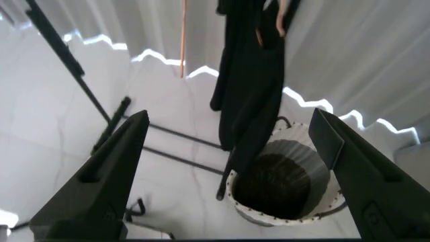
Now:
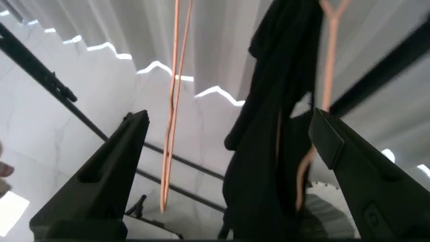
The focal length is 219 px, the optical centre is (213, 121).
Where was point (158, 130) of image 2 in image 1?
[154, 112]
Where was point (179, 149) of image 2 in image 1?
[175, 125]
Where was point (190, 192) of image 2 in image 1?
[188, 160]
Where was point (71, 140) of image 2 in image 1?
[73, 125]
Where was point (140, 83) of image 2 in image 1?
[134, 71]
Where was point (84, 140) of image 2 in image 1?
[86, 123]
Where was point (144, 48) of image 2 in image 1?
[135, 39]
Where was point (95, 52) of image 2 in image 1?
[90, 47]
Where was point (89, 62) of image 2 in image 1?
[84, 56]
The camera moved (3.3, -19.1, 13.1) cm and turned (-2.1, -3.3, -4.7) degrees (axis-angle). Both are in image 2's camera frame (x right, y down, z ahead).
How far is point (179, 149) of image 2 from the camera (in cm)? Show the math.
Match in image 1: (175, 125)
Lens distortion: small
With the camera's turn undone = (175, 125) rotated by (2.1, 3.3, 4.7) degrees = (188, 114)
Disparity in y = 114 - 149 = -35 px
Pixels from centre = 114 - 121 = -7 px
Depth = (focal length × move down - pixels from centre × move ahead) / disparity = (219 × (-19.1) - (-7) × 13.1) / (-35) = (-4182.9 - (-91.7)) / (-35) = -4091.2 / (-35) = 116.9 cm
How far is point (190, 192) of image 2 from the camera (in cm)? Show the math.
Match in image 1: (188, 160)
Lens distortion: small
With the camera's turn undone = (188, 160) rotated by (2.1, 3.3, 4.7) degrees = (198, 150)
Disparity in y = 150 - 192 = -42 px
Pixels from centre = 150 - 121 = 29 px
Depth = (focal length × move down - pixels from centre × move ahead) / disparity = (219 × (-19.1) - 29 × 13.1) / (-42) = (-4182.9 - 379.9) / (-42) = -4562.8 / (-42) = 108.6 cm
